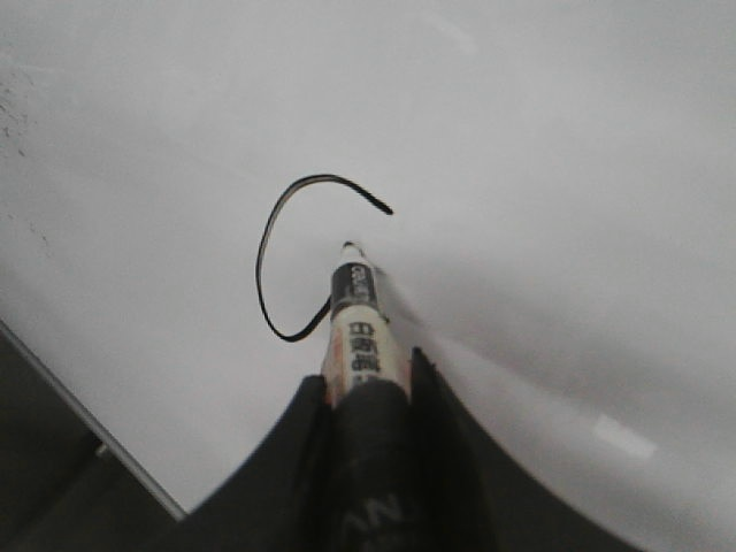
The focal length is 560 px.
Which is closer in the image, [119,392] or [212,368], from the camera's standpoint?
[212,368]

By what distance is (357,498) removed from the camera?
72 mm

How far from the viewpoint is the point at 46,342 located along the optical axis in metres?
0.480

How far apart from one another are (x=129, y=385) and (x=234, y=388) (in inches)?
5.23

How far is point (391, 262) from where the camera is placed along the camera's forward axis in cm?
20.6

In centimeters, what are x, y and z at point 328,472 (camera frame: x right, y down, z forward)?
(-0.5, 3.1, 8.3)

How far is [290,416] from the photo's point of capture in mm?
94

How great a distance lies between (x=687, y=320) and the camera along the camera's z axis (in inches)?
5.77

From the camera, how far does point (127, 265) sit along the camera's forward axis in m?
0.336

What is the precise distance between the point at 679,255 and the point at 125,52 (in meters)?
0.241

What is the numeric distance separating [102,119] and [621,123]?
25.4cm

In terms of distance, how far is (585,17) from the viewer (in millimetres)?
139

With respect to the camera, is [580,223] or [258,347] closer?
[580,223]

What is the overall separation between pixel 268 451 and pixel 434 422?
2.7 cm

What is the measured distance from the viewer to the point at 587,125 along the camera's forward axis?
0.482 feet

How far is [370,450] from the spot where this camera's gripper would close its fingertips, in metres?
0.036

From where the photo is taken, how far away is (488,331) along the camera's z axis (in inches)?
7.41

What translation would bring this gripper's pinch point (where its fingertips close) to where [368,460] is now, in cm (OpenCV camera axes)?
(-0.2, -0.4, -3.8)

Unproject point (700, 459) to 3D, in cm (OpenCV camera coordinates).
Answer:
(9.2, 5.4, 15.6)

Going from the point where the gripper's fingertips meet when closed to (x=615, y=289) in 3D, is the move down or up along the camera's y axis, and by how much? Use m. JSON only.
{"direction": "up", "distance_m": 0.025}

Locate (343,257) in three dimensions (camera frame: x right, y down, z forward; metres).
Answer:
(-0.007, -0.002, 0.198)

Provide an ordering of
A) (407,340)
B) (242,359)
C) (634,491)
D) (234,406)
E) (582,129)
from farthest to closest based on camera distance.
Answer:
(234,406) → (242,359) → (407,340) → (634,491) → (582,129)

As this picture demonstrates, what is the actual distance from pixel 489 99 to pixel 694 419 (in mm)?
103

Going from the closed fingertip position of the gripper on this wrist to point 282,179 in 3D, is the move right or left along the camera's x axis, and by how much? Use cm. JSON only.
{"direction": "left", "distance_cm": 3.6}

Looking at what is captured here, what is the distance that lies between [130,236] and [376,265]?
6.95 inches

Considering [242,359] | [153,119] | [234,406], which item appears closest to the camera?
[153,119]

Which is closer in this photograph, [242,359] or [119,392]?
[242,359]
